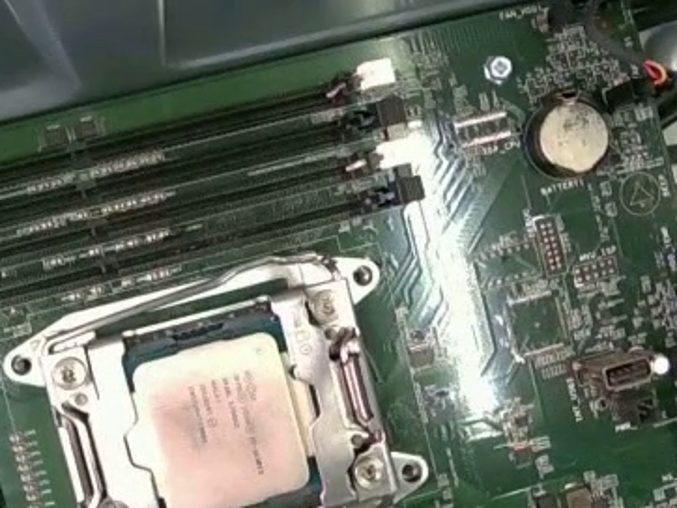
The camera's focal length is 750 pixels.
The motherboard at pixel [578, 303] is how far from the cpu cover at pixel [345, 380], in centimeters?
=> 7.2 centimeters
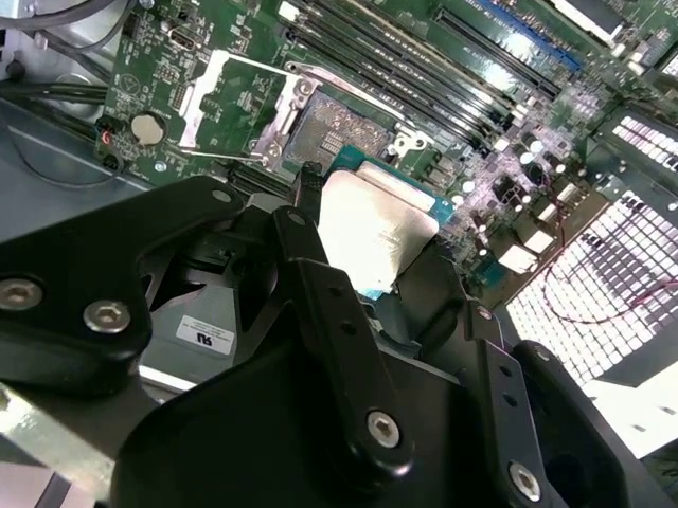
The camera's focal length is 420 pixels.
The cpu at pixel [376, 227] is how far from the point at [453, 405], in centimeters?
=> 7.5 centimeters
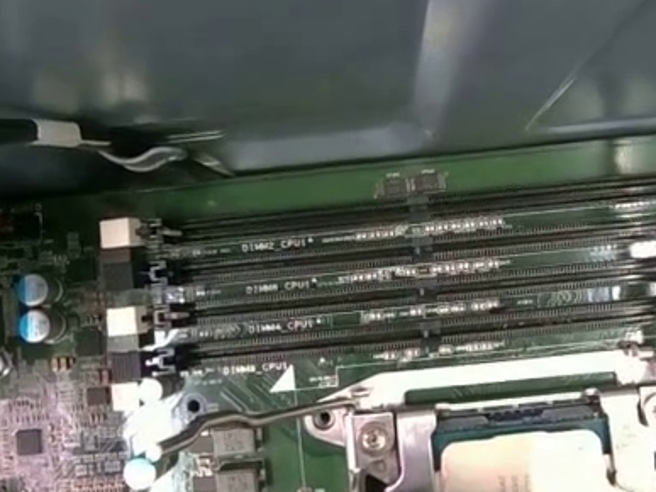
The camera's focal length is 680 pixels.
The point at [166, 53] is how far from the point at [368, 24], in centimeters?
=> 3.0 centimeters
